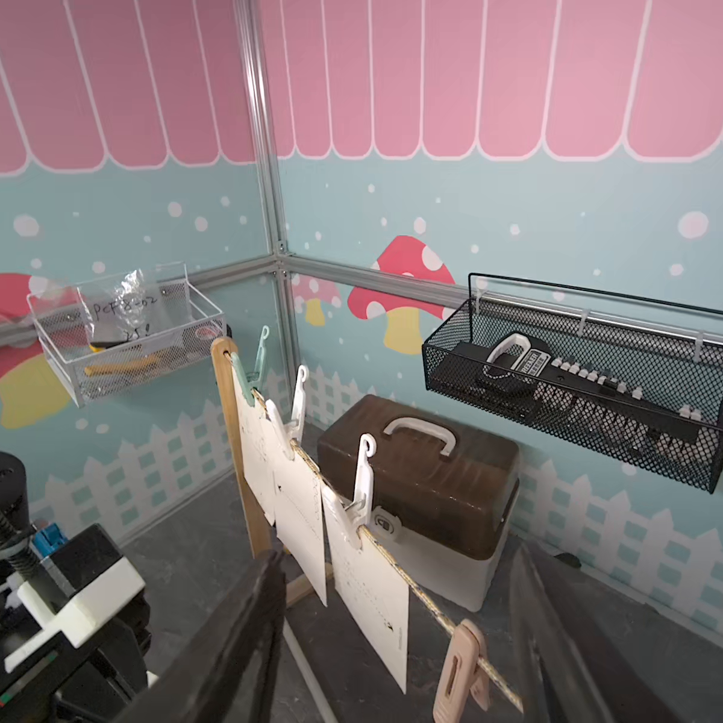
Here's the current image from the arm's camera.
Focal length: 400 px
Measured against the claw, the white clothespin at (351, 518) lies left.
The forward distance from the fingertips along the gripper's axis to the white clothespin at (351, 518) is 0.134 m.
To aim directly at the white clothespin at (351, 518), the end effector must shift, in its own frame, down.
